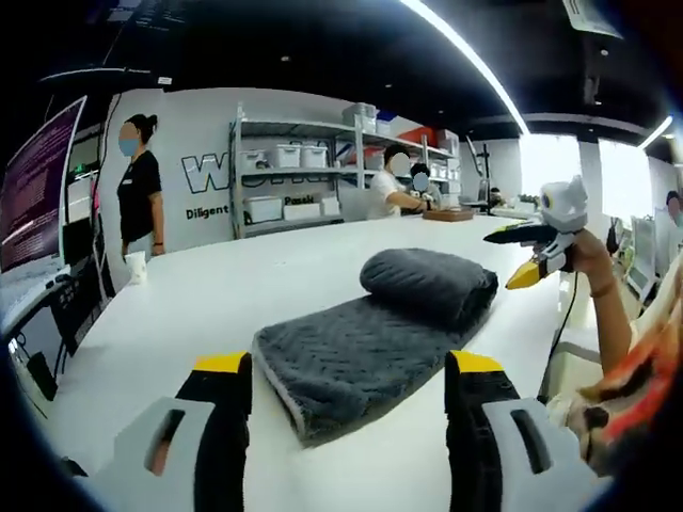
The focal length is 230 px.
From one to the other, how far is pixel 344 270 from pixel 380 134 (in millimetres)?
3019

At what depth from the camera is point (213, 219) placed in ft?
7.693

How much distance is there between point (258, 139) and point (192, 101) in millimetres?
1086

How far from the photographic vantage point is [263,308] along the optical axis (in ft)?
1.099

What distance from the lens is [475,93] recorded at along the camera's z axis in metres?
2.813

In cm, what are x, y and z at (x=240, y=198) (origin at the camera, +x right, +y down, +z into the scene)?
(-100.2, -54.0, 194.0)

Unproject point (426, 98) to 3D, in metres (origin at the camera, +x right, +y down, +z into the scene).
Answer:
(1.475, -2.889, 3.236)

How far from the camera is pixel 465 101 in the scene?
3.217m

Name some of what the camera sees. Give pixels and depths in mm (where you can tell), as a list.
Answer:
- long bright light strip (472,56)
- broad white table (267,277): 475 mm
- towel (368,341): 228 mm

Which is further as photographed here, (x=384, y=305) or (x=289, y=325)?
(x=384, y=305)

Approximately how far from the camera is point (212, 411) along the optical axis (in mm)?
61

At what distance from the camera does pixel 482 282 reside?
263 mm

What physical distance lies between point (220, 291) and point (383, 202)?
1.541 meters

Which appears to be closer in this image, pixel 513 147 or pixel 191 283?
pixel 191 283

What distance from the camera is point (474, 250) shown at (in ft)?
2.028

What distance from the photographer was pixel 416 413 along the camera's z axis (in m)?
0.142

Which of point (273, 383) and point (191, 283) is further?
point (191, 283)

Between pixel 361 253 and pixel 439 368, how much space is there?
1.577 ft
